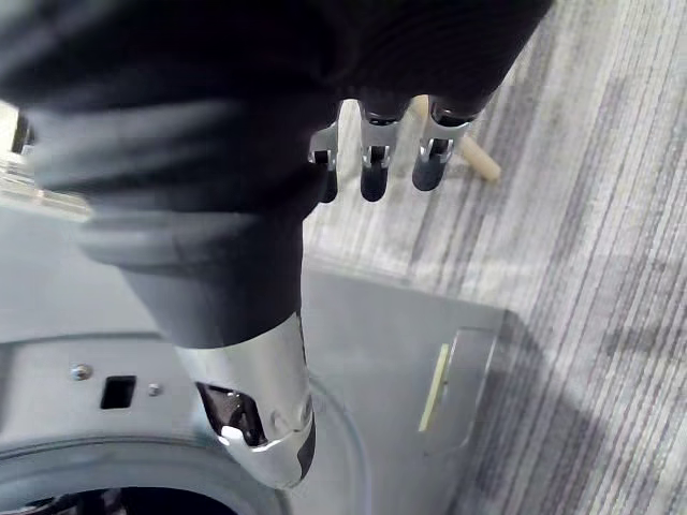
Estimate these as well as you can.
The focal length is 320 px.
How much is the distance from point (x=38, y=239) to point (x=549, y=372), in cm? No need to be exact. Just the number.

49

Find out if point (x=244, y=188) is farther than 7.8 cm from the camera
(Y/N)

N

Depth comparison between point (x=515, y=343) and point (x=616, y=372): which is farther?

point (x=515, y=343)

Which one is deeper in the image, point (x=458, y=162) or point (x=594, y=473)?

point (x=458, y=162)

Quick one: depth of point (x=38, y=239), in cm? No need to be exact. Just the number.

15

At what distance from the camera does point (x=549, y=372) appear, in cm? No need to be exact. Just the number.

40

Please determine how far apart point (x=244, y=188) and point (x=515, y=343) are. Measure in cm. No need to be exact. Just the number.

47

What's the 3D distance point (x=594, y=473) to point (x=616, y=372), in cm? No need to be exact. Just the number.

11

